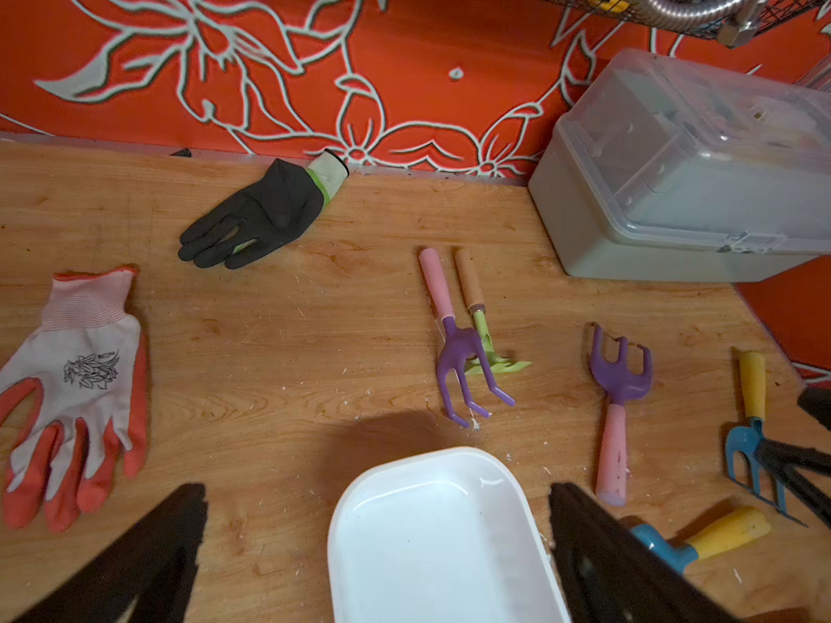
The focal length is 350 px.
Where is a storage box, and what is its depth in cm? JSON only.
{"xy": [701, 170], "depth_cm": 36.6}
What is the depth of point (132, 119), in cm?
44.6
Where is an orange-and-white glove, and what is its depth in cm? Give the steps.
Position in the image: (78, 362)
Edges: (12, 357), (145, 448)
Span in the image = sqrt((145 - 12)**2 + (448 - 357)**2) = 161 px
True span ~ 14.0 cm
Distance = focal length * true span / span in the image = 350 * 14.0 / 161 = 30.4 cm
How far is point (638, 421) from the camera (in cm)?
42.3
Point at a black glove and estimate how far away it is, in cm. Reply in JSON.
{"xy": [271, 211], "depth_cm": 43.2}
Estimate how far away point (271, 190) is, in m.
0.44
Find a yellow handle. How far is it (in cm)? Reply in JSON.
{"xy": [742, 526], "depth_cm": 36.2}
